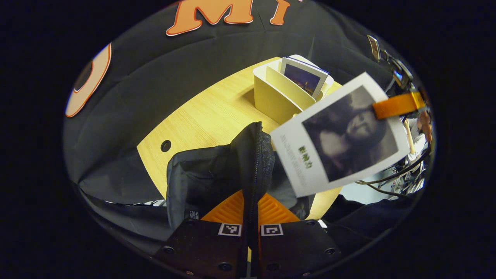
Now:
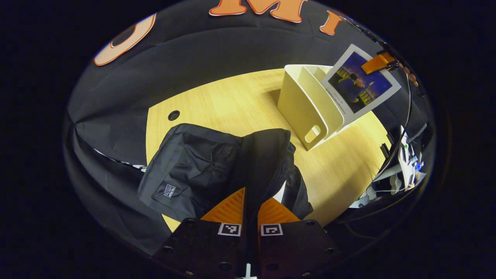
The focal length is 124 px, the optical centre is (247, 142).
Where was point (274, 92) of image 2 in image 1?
[247, 94]
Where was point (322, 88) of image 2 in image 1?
[287, 79]
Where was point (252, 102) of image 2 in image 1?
[231, 109]
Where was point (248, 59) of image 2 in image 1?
[211, 71]
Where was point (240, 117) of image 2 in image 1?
[228, 127]
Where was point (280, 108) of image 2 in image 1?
[258, 107]
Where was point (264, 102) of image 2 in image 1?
[242, 106]
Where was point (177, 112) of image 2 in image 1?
[167, 141]
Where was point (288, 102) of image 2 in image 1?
[263, 100]
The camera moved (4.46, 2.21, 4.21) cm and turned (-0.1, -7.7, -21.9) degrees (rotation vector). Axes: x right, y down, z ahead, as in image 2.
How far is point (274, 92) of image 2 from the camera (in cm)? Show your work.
Same point in image 1: (247, 94)
Lens distortion: too large to triangulate
Estimated depth: about 49.9 cm
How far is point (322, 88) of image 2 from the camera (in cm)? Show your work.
Same point in image 1: (287, 79)
Lens distortion: too large to triangulate
Estimated depth: about 28.5 cm
